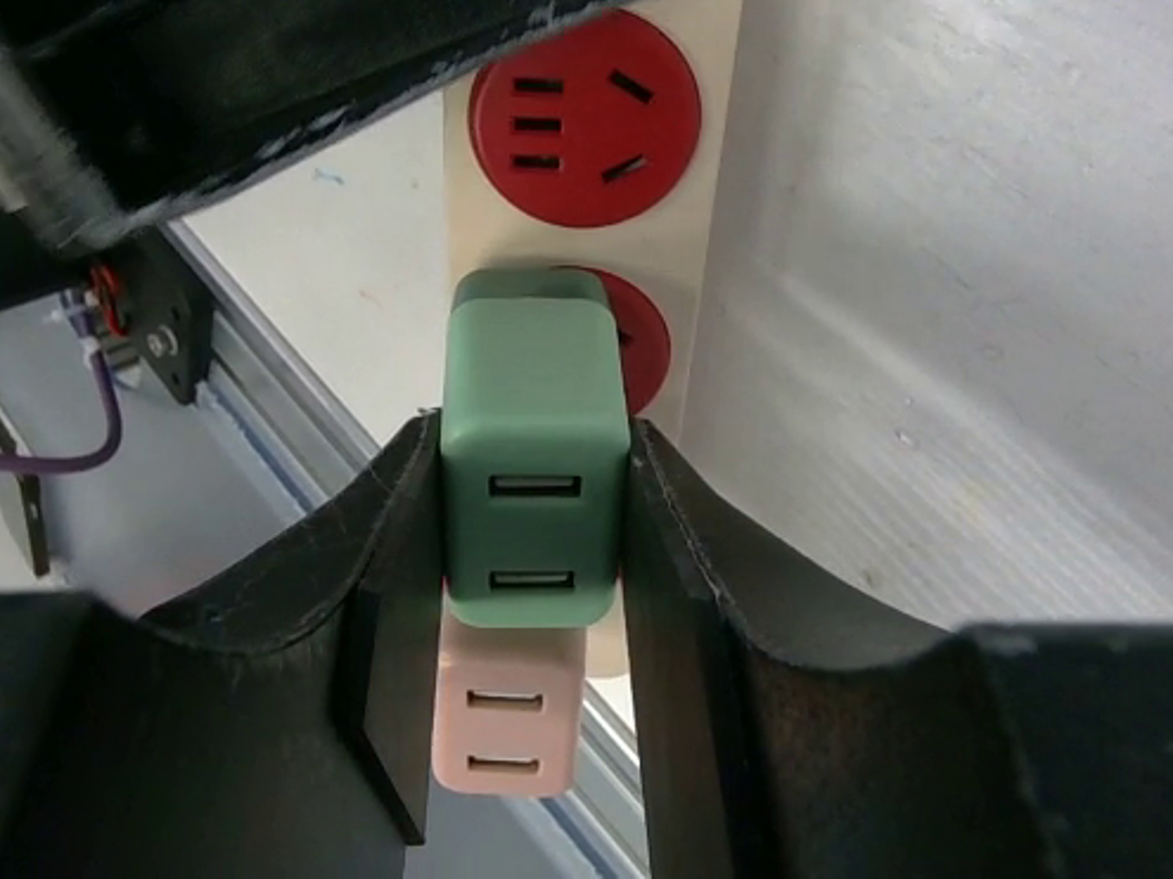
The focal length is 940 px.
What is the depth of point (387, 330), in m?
0.286
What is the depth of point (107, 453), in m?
0.421
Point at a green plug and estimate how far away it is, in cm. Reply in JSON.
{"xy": [534, 399], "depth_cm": 12.7}
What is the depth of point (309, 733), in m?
0.055
